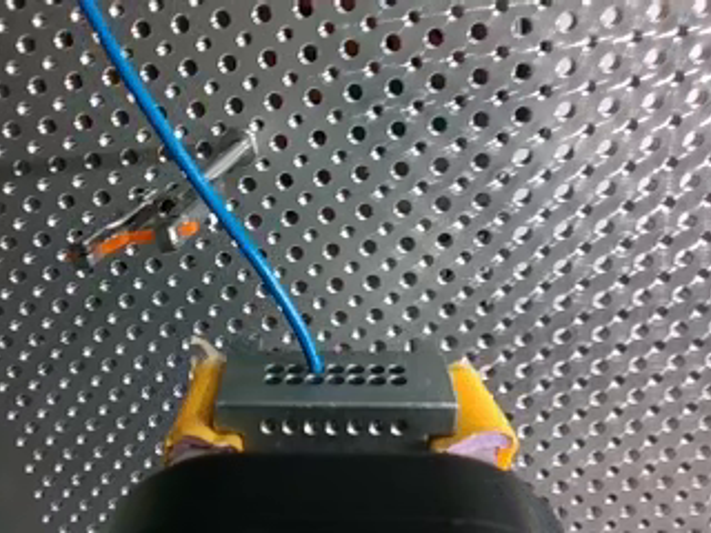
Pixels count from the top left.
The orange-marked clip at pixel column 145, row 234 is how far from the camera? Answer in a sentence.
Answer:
The orange-marked clip at pixel column 145, row 234 appears at a camera distance of 189 millimetres.
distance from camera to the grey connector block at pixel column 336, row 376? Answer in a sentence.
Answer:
Looking through the camera, the grey connector block at pixel column 336, row 376 is about 108 millimetres away.
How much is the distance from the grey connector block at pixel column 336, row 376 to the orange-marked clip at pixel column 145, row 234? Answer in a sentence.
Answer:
distance from the grey connector block at pixel column 336, row 376 to the orange-marked clip at pixel column 145, row 234 is roughly 102 millimetres
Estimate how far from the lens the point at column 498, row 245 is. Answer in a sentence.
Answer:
As far as I can tell, the point at column 498, row 245 is 345 millimetres from the camera.
